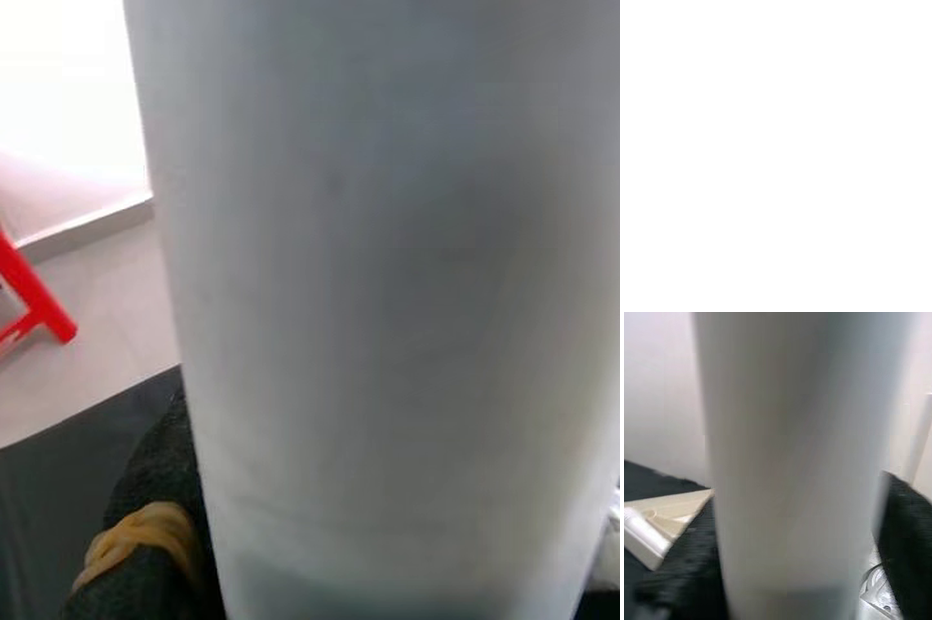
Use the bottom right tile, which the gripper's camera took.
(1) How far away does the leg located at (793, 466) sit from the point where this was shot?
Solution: 5.9 centimeters
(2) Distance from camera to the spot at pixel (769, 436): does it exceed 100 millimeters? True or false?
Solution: false
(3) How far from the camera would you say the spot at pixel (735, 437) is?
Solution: 5.9 centimeters
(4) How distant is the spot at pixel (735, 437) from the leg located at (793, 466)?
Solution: 1.5 centimeters
